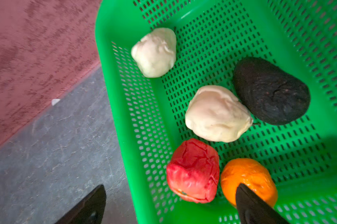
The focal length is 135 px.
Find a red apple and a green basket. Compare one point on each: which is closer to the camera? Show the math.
Red apple: pixel (193, 172), depth: about 15.5 cm
Green basket: pixel (107, 62), depth: about 19.1 cm
Depths: 15.5 < 19.1
Answer: red apple
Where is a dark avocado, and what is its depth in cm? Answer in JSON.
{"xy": [270, 91], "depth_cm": 14.5}
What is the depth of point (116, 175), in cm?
28.3
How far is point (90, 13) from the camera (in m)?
0.251
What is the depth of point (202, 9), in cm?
23.8
